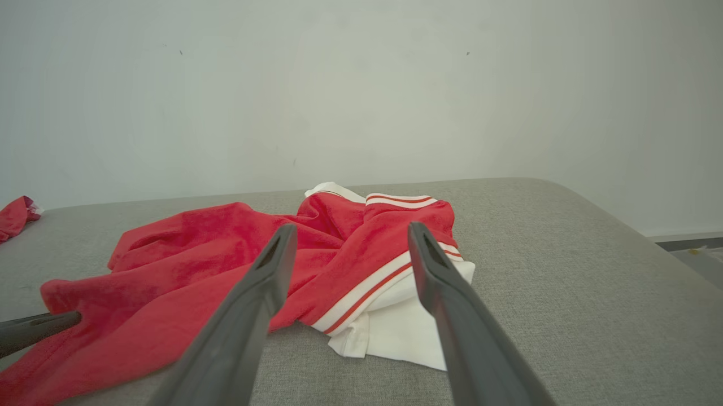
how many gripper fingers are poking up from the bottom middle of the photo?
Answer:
there are two.
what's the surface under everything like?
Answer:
a gray, fabric-looking surface
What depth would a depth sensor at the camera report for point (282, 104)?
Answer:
The camera is 23.2 inches from point (282, 104).
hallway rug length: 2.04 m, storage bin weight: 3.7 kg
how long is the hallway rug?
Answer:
2.04 m
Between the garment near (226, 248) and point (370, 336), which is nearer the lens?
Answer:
Point (370, 336), I think.
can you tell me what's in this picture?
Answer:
a crumpled red and white piece of fabric lies on a gray surface in front of a pale wall, with two dark gripper fingers reaching toward it.
